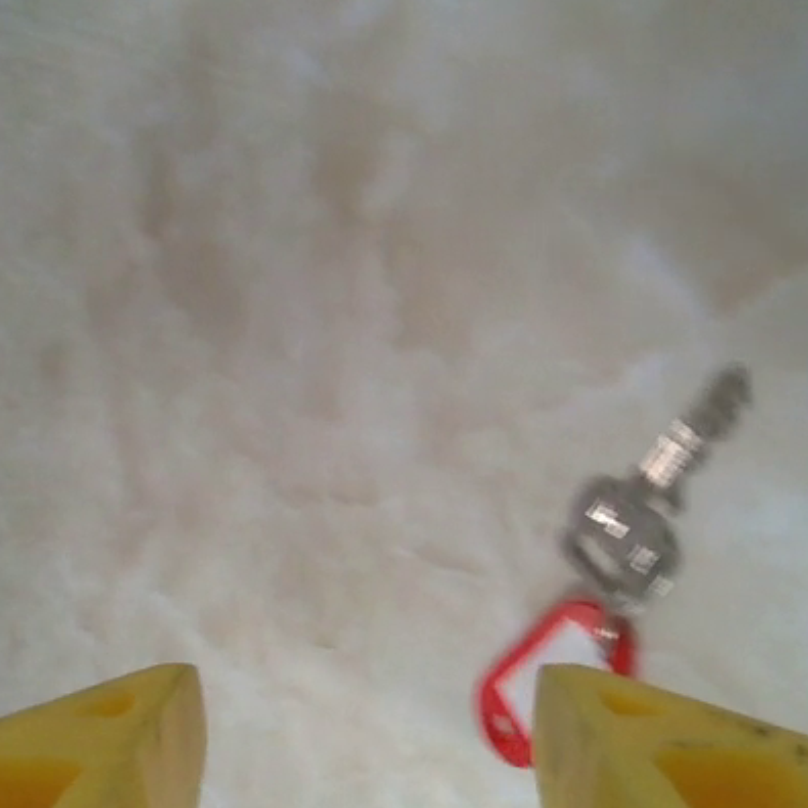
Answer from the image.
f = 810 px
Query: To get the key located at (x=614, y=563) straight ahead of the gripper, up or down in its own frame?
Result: down
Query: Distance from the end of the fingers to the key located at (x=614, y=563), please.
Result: 8.7 cm
